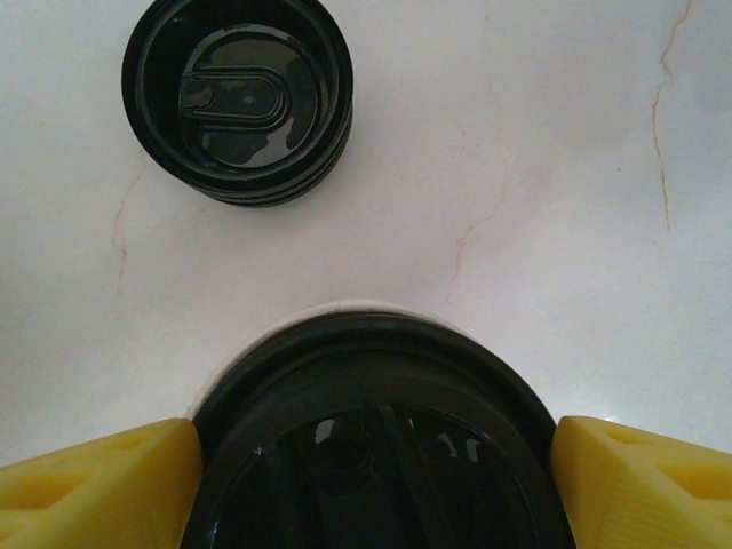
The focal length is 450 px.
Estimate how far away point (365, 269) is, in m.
0.217
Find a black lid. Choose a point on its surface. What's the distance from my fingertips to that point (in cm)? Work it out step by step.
Where the fingertips would meet: at (374, 441), depth ≈ 9.4 cm
Black lid: at (237, 88), depth ≈ 19.1 cm
Forward = object depth - fingertip depth = 19.1 - 9.4 = 9.7 cm
Right of the fingertips ≈ -5.7 cm
Down from the fingertips ≈ -11.4 cm
Straight-line distance = √(forward² + right² + down²) = √(9.7² + (-5.7)² + (-11.4)²) = 16.0 cm
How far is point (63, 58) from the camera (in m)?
0.226
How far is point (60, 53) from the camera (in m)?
0.227
